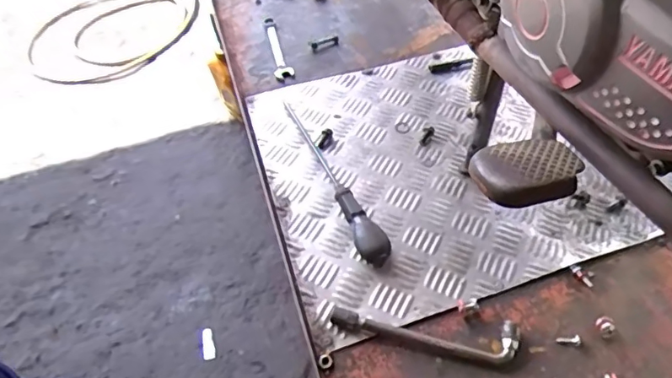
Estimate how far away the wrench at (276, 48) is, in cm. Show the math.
Edges: (265, 19), (288, 78)
Real span across the view ≈ 10.2 cm
Span in the image = √((288 − 265)² + (78 − 19)²) = 63 px
Focal length ≈ 510 px
Depth = focal length × real span / span in the image = 510 × 10.2 / 63 = 82.6 cm
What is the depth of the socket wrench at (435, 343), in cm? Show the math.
Edges: (332, 323), (519, 339)
Real span across the view ≈ 18.4 cm
Span in the image = √((519 − 332)² + (339 − 323)²) = 188 px
Depth = focal length × real span / span in the image = 510 × 18.4 / 188 = 49.9 cm
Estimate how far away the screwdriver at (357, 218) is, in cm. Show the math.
Edges: (284, 101), (382, 264)
Real span across the view ≈ 23.4 cm
Span in the image = √((382 − 284)² + (264 − 101)²) = 190 px
Depth = focal length × real span / span in the image = 510 × 23.4 / 190 = 62.8 cm
